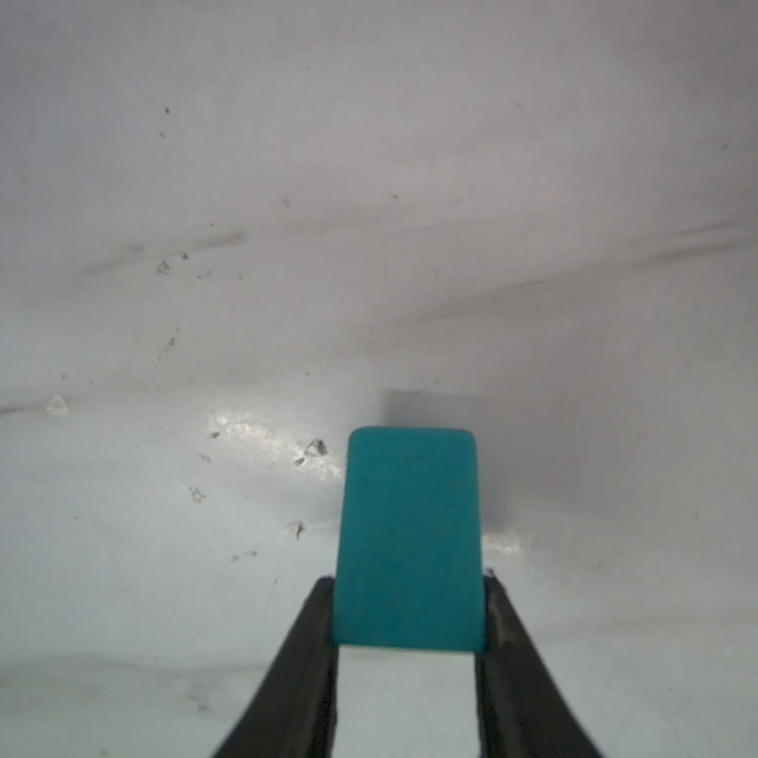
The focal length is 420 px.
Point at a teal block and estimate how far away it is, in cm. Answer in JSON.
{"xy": [407, 582], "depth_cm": 8.1}
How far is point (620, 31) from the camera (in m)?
0.09
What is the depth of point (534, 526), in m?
0.12
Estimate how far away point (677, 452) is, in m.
0.11
